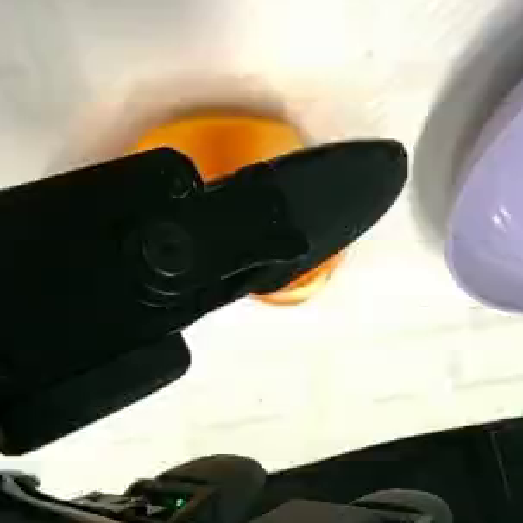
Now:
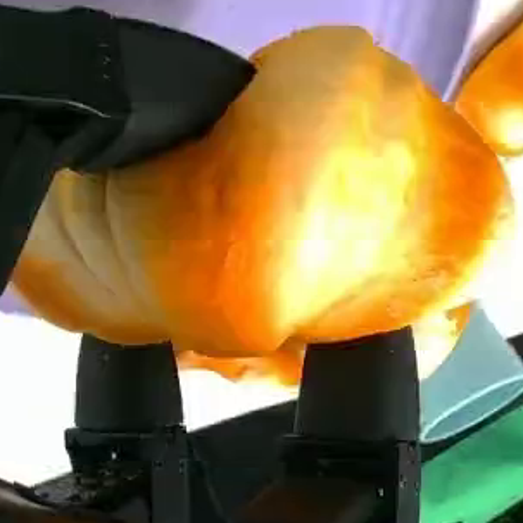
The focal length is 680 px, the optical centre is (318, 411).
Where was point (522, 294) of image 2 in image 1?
out of view
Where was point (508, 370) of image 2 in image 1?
out of view
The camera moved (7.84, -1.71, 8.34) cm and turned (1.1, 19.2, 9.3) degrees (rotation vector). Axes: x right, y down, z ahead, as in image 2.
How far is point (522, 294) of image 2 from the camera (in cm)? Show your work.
Match in image 1: out of view, so can't triangulate
Estimated depth ≈ 57.7 cm
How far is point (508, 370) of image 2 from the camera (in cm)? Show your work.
Match in image 1: out of view, so can't triangulate
Estimated depth ≈ 42.0 cm
